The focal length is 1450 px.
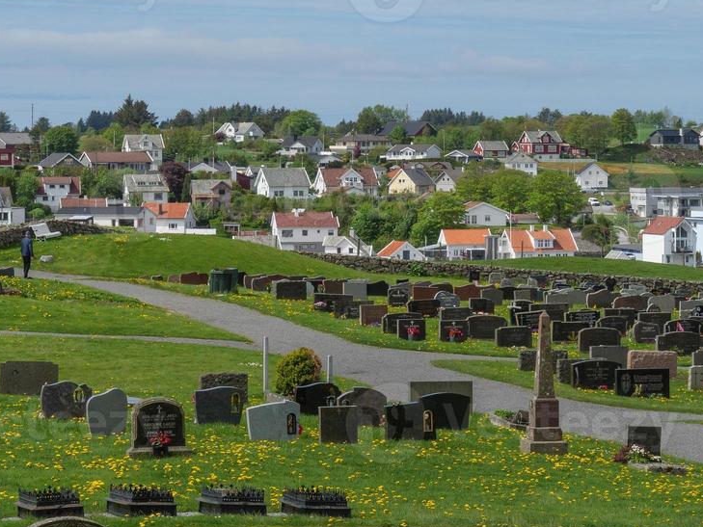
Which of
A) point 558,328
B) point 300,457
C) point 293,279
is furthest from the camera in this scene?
point 293,279

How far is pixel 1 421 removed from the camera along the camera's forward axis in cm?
2388

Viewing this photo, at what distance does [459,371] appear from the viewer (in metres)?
34.0

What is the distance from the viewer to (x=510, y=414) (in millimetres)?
27585

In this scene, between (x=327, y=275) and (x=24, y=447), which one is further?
(x=327, y=275)

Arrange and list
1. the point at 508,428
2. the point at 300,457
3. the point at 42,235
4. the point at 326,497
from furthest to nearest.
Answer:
the point at 42,235, the point at 508,428, the point at 300,457, the point at 326,497

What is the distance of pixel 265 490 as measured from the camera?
1976 centimetres

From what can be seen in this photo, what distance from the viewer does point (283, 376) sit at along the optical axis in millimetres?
27871

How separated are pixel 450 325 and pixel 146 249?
2009cm

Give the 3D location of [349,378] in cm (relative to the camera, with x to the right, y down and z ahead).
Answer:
(-4, 248, 3152)

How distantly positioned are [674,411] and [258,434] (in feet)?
34.7

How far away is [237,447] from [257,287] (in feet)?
92.3

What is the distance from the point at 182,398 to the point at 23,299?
578 inches

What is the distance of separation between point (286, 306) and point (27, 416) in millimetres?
20982

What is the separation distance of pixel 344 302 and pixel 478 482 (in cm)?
2299

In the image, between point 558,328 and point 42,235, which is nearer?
point 558,328

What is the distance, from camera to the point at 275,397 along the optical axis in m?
27.9

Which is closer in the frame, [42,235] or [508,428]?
[508,428]

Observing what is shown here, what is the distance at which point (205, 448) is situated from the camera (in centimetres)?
2230

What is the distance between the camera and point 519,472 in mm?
22238

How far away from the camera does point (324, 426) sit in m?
23.6

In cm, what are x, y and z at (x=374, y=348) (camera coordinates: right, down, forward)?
(60, 220, 3771)

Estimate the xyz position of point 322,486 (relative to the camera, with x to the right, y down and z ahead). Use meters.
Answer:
(-0.41, 3.13, 20.55)
